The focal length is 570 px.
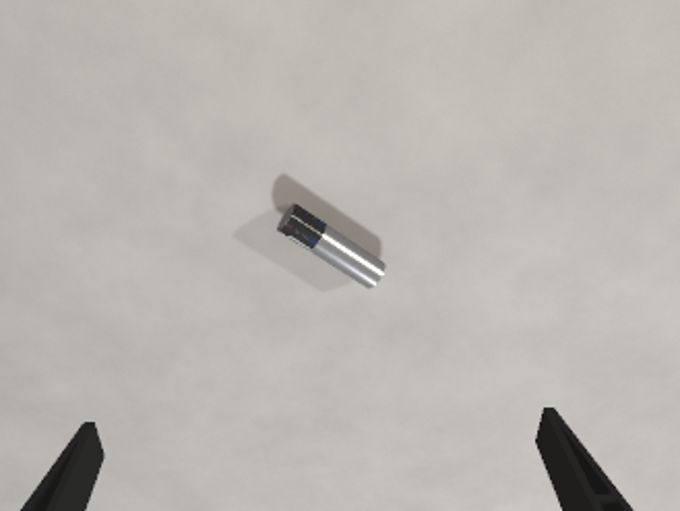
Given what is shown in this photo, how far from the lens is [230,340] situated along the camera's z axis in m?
0.381

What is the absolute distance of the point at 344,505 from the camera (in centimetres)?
47.8

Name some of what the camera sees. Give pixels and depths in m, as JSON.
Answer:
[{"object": "battery", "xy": [331, 247], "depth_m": 0.320}]

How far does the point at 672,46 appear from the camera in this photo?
0.275 metres

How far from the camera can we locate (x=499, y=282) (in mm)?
353

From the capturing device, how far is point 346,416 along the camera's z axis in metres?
0.420

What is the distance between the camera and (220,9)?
268 mm

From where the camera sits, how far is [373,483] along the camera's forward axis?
46.1 cm

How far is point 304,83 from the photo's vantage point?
287 mm
